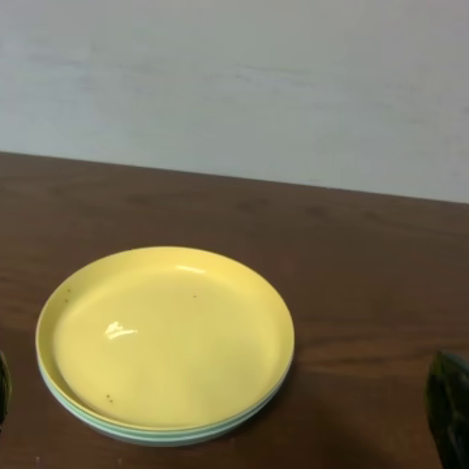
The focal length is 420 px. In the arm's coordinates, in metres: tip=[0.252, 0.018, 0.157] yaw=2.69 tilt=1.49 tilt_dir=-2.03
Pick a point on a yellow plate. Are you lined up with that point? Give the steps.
Yellow plate: pixel (164, 332)
Going straight down, the gripper lands: below the picture
Offset right in the picture ≈ -0.031 m
Offset up in the picture ≈ 0.183 m
Picture right, in the arm's axes = (cos(yaw), sin(yaw)) = (cos(2.69), sin(2.69)) = (-0.900, 0.436)
Picture up, in the arm's axes = (-sin(yaw), cos(yaw)) = (-0.436, -0.900)
Move = offset right × picture right + offset up × picture up = -0.031 × (-0.900, 0.436) + 0.183 × (-0.436, -0.900) = (-0.052, -0.178) m
Target = tip + move = (0.252, 0.018) + (-0.052, -0.178) = (0.200, -0.160) m
Length of the move = √((-0.052)² + (-0.178)²) = 0.185 m
Lined up (within 0.02 m)? 0.185 ≥ 0.02, so no
